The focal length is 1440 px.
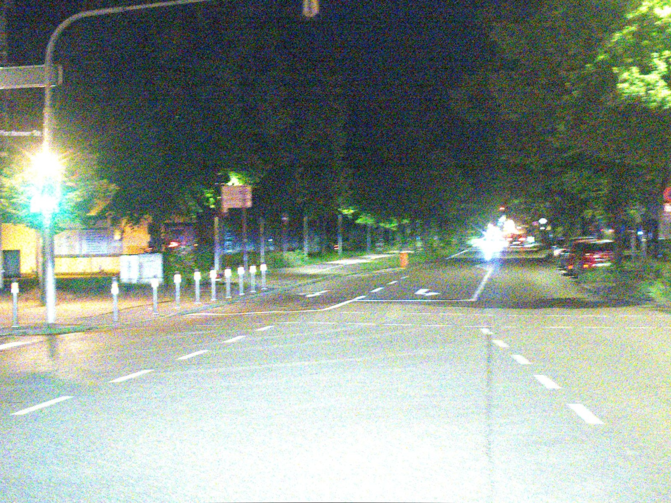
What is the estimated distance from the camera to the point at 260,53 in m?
54.2

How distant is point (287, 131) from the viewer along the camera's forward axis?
5862 cm

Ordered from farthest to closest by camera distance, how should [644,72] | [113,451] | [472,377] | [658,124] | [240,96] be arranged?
[240,96] > [658,124] > [644,72] > [472,377] > [113,451]

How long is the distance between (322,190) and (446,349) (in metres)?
41.8

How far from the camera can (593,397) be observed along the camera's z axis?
14.5 metres

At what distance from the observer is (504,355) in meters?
20.1

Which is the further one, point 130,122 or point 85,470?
point 130,122

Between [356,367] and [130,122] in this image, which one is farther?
[130,122]

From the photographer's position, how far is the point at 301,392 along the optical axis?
1482 centimetres

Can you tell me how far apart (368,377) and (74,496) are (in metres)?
8.13

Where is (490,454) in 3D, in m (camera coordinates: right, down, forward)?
(1.13, 1.46, 10.45)

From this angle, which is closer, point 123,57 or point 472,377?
point 472,377

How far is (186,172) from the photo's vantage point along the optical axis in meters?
52.0

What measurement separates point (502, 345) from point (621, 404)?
7864 mm

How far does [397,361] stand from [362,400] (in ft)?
15.2

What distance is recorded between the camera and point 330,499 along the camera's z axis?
338 inches

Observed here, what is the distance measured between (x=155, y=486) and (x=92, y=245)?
67499mm

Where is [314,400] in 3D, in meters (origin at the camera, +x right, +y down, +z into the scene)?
(-0.20, 1.45, 14.09)

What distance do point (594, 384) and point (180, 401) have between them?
16.0ft

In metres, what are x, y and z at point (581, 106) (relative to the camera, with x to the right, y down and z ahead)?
(5.89, -3.44, 34.41)

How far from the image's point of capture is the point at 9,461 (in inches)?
396

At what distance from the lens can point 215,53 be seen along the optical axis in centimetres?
5316

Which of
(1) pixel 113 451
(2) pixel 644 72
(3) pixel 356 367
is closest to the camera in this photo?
(1) pixel 113 451
